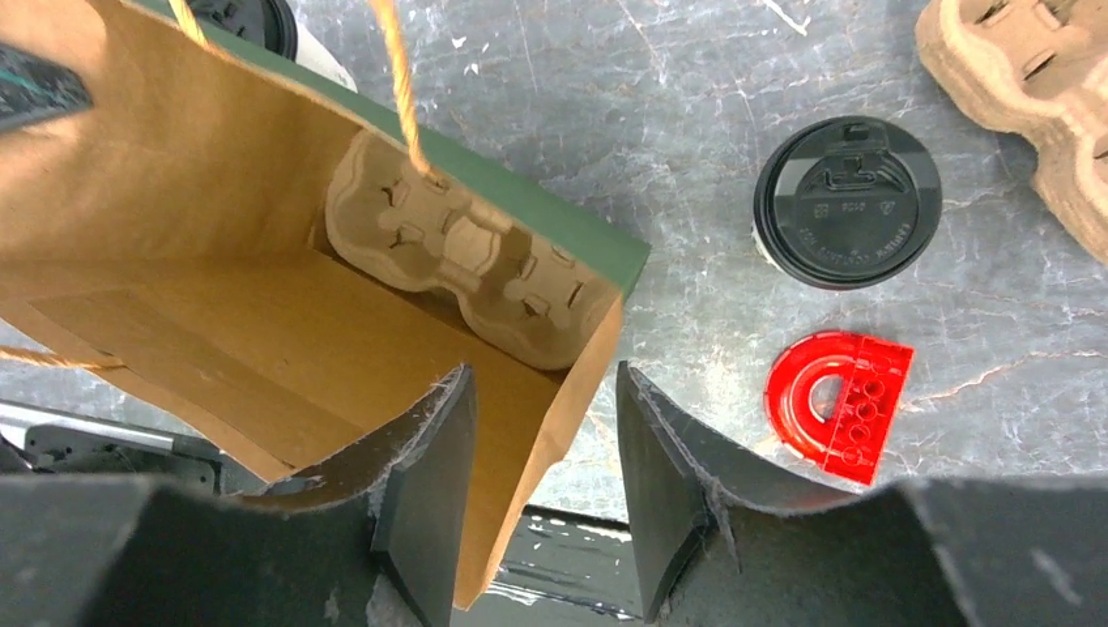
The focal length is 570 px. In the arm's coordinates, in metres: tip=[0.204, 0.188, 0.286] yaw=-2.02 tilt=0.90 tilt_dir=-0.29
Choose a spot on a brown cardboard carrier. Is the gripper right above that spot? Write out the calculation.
Brown cardboard carrier: pixel (1013, 52)
Spot straight below the gripper: (622, 337)
Error right in the image ≈ 0.241 m
Error up in the image ≈ 0.178 m
Image right, in the arm's axes = (cos(yaw), sin(yaw)) = (cos(-2.02), sin(-2.02)) = (-0.434, -0.901)
Image up, in the arm's axes = (-sin(yaw), cos(yaw)) = (0.901, -0.434)
Move = error right × image right + error up × image up = 0.241 × (-0.434, -0.901) + 0.178 × (0.901, -0.434) = (0.056, -0.294) m
Goal = tip + move = (0.204, 0.188) + (0.056, -0.294) = (0.260, -0.106) m
Length of the move = √(0.056² + (-0.294)²) = 0.299 m
Lined up (within 0.02 m)? 0.299 ≥ 0.02, so no
